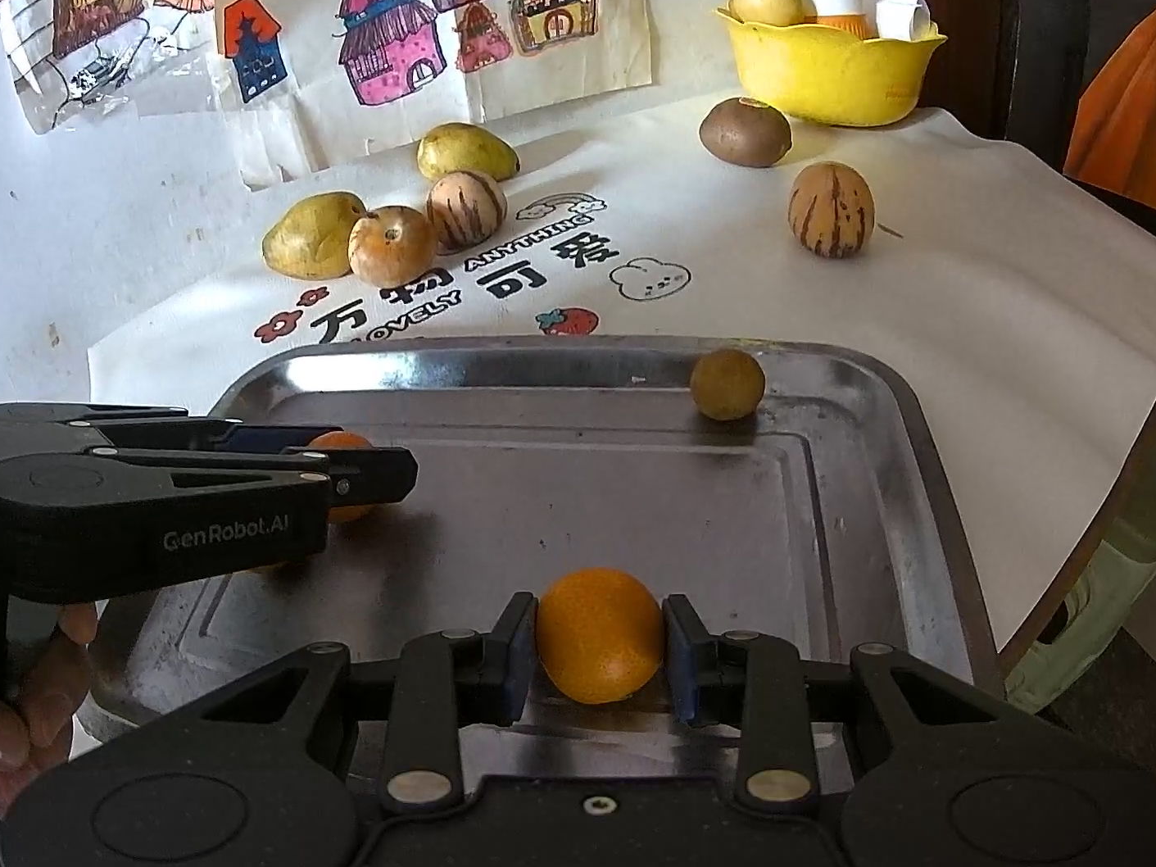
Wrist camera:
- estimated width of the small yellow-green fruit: 2.8 cm.
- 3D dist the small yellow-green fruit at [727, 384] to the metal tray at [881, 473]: 6.5 cm.
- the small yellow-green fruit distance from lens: 22.2 cm.
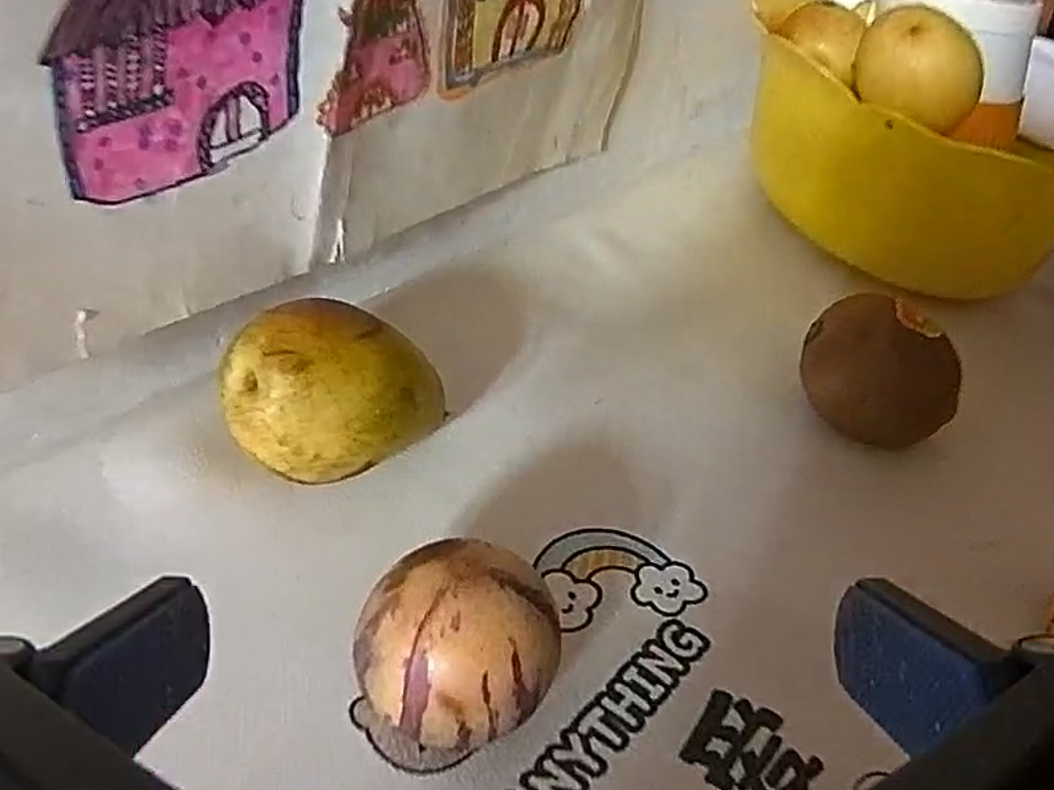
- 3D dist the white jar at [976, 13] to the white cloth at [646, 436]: 24.3 cm.
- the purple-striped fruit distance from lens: 20.5 cm.
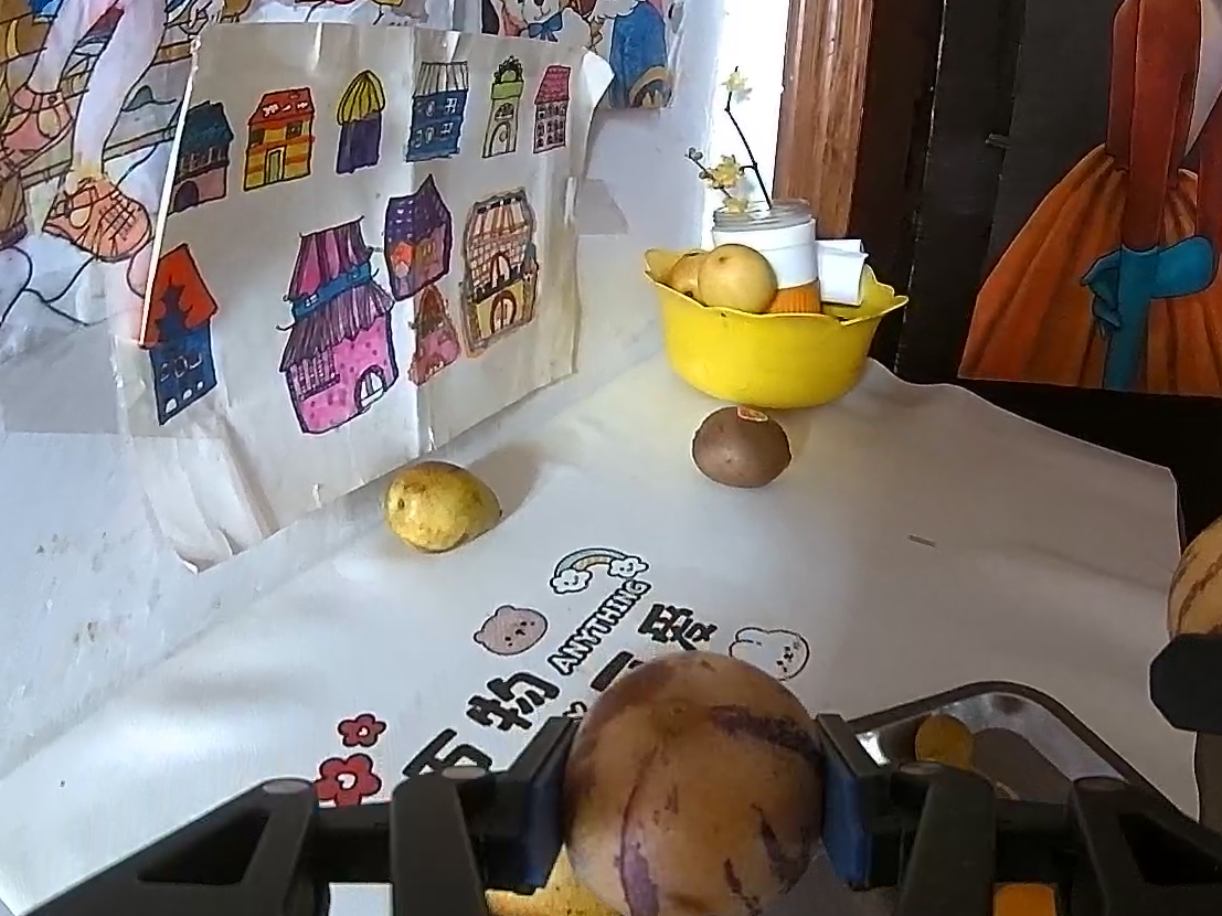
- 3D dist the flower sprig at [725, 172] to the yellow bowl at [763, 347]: 18.0 cm.
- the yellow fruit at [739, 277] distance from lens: 56.1 cm.
